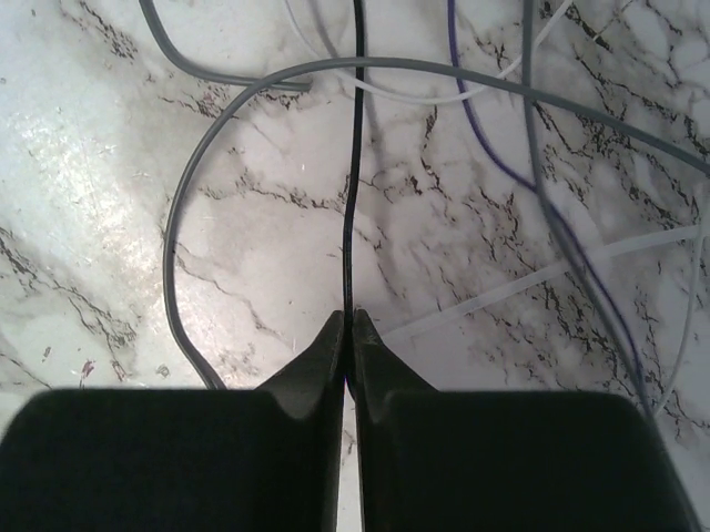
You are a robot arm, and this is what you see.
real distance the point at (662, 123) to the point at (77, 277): 21 centimetres
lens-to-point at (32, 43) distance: 13 centimetres
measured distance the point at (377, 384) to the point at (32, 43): 15 centimetres
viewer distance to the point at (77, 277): 15 centimetres
